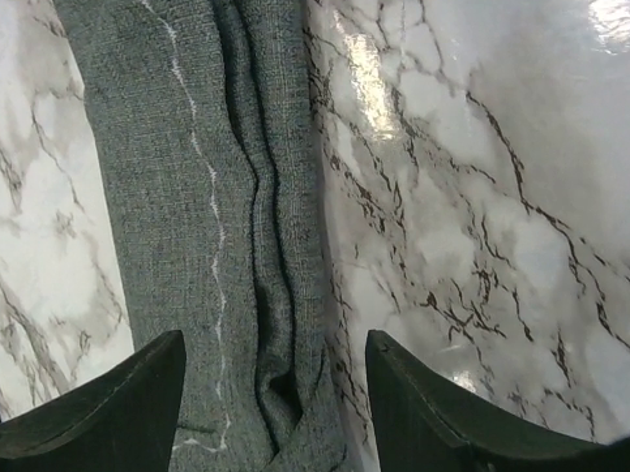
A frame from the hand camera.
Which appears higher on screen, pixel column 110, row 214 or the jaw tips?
pixel column 110, row 214

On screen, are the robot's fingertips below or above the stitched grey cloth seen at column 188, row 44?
below

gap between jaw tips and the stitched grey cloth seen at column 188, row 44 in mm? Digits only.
93

